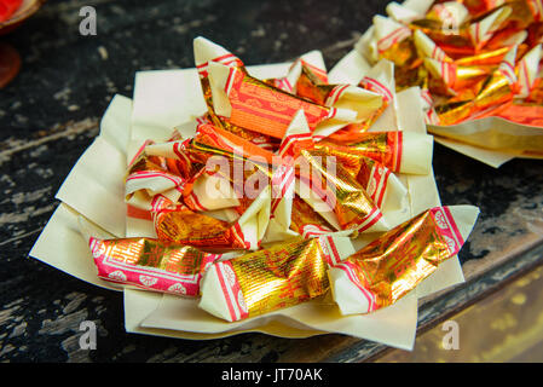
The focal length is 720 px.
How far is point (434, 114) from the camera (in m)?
0.313
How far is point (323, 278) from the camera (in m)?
0.245
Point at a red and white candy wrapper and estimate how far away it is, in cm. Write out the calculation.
Location: (282, 104)
Opposite edges: (212, 96), (377, 108)
Span in the image = sqrt((377 - 212)^2 + (108 - 96)^2) = 165 px
True span ≈ 6.3 cm
Depth = focal length * true span / span in the image = 720 * 6.3 / 165 = 27.5 cm
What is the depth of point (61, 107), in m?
0.341
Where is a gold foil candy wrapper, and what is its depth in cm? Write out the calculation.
Location: (271, 277)
Opposite edges: (198, 305), (353, 249)
Span in the image = sqrt((353 - 198)^2 + (305 - 249)^2) = 165 px
True span ≈ 5.6 cm
Depth = focal length * true span / span in the image = 720 * 5.6 / 165 = 24.4 cm
